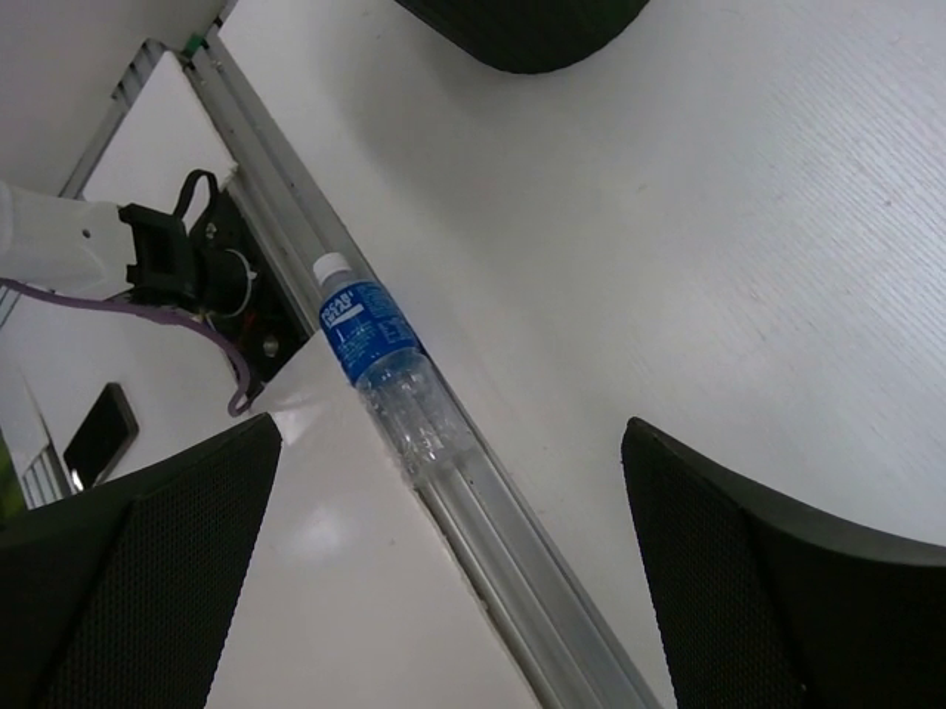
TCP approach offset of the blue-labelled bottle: 211 mm
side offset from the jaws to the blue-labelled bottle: left 70 mm
